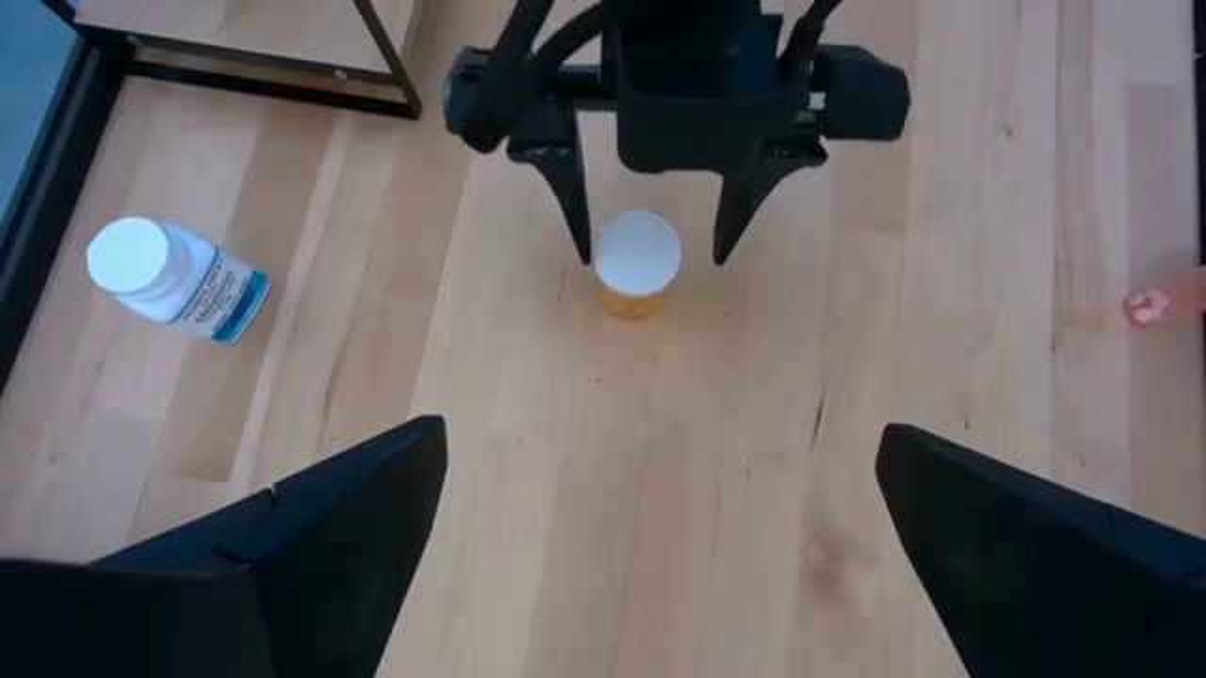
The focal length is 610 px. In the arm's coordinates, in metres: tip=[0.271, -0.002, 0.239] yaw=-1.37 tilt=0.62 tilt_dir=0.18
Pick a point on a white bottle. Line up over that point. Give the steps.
White bottle: pixel (179, 279)
Going straight down, the gripper lands at: (620, 493)
Gap right in the image ≈ -0.225 m
Gap up in the image ≈ 0.102 m
Image right, in the arm's axes = (cos(yaw), sin(yaw)) = (cos(-1.37), sin(-1.37)) = (0.199, -0.980)
Image up, in the arm's axes = (-sin(yaw), cos(yaw)) = (0.980, 0.199)
Move = gap right × image right + gap up × image up = -0.225 × (0.199, -0.980) + 0.102 × (0.980, 0.199) = (0.055, 0.241) m
New position = tip + move = (0.271, -0.002) + (0.055, 0.241) = (0.326, 0.239) m
Length of the move = √(0.055² + 0.241²) = 0.247 m
Lined up already (within 0.02 m)? 0.247 ≥ 0.02, so no
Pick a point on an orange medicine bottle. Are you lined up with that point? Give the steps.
Orange medicine bottle: pixel (637, 268)
Going straight down, the gripper lands at: (620, 493)
Gap right in the image ≈ 0.007 m
Gap up in the image ≈ 0.109 m
Image right, in the arm's axes = (cos(yaw), sin(yaw)) = (cos(-1.37), sin(-1.37)) = (0.199, -0.980)
Image up, in the arm's axes = (-sin(yaw), cos(yaw)) = (0.980, 0.199)
Move = gap right × image right + gap up × image up = 0.007 × (0.199, -0.980) + 0.109 × (0.980, 0.199) = (0.108, 0.015) m
New position = tip + move = (0.271, -0.002) + (0.108, 0.015) = (0.379, 0.013) m
Length of the move = √(0.108² + 0.015²) = 0.109 m
Lined up (within 0.02 m)? 0.109 ≥ 0.02, so no
